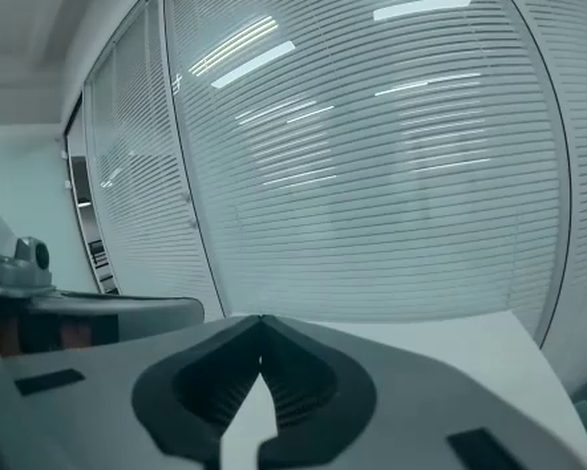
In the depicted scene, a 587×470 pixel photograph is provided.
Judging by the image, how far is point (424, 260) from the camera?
459 millimetres

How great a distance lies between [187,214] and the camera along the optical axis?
2.270 ft

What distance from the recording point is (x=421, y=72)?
1.150 feet

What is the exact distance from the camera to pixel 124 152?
31.45 inches

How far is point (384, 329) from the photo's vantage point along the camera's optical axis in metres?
0.486

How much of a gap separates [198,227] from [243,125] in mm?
395

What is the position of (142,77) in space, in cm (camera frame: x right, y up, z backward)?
(-73.4, 78.6, -65.2)

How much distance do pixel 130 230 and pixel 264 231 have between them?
2.796 ft

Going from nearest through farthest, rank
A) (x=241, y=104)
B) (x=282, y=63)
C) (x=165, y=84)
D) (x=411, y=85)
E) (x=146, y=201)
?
(x=411, y=85), (x=282, y=63), (x=241, y=104), (x=165, y=84), (x=146, y=201)

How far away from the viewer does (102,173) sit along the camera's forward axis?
0.940 m

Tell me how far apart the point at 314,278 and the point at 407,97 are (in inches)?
20.88

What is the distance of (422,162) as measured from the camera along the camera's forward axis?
1.350 feet

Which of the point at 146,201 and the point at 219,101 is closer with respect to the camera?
the point at 219,101

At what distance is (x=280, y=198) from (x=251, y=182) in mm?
109

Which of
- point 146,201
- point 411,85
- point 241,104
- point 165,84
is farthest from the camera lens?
point 146,201

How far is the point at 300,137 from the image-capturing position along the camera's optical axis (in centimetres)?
50.1

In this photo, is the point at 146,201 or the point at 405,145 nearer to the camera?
the point at 405,145

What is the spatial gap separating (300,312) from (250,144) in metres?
0.551

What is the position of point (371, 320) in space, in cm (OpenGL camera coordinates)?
(22.3, -24.4, -54.0)

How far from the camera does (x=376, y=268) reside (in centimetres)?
50.8

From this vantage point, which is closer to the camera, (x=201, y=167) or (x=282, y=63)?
(x=282, y=63)

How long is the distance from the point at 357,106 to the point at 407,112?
118 mm

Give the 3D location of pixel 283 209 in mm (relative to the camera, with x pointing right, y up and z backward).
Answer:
(-28, 74, -569)
